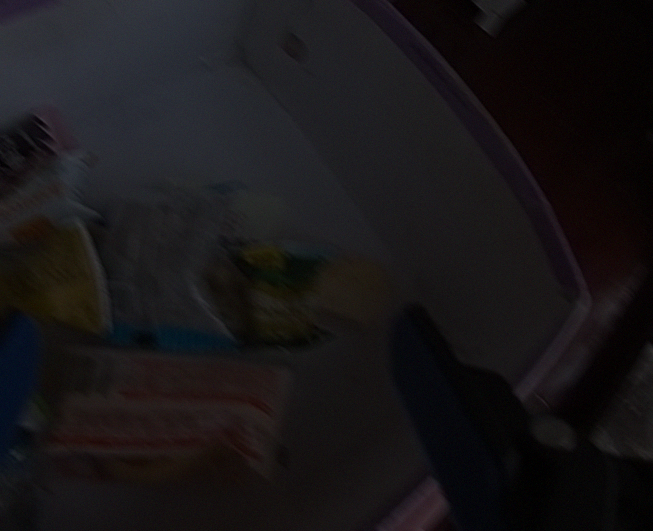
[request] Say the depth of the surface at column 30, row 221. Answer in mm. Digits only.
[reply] 246
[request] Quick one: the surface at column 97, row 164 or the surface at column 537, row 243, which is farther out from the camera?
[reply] surface at column 97, row 164
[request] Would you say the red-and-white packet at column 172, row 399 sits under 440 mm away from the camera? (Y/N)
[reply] Y
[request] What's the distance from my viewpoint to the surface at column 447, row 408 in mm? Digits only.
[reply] 94
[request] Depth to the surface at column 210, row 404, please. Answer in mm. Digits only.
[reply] 229
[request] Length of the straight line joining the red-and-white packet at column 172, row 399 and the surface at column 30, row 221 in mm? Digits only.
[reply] 106
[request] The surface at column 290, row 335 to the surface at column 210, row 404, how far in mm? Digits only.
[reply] 56
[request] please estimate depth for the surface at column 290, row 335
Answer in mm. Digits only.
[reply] 270
